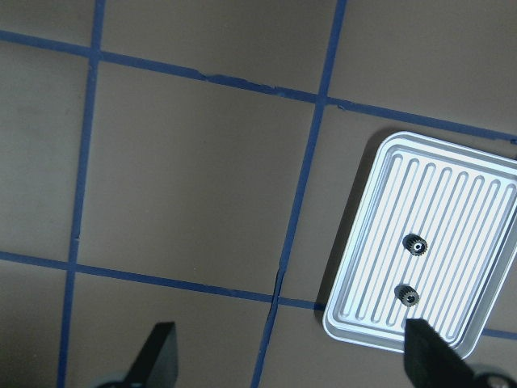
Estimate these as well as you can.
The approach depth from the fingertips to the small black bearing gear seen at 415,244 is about 273 mm.
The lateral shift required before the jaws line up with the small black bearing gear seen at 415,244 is 167 mm right.
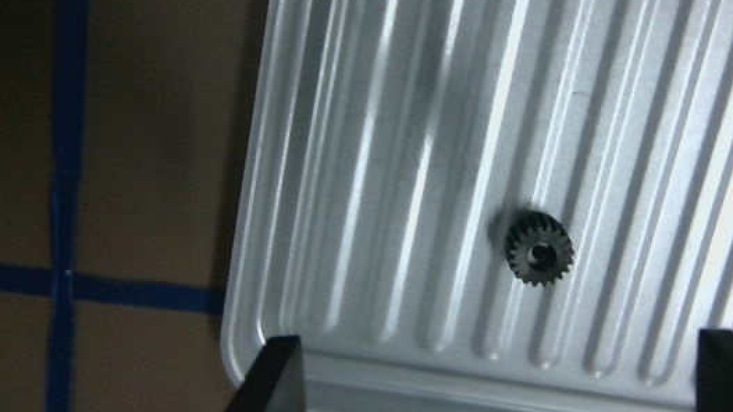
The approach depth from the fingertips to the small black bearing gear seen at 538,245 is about 52 mm.
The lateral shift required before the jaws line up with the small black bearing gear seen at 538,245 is 18 mm right.
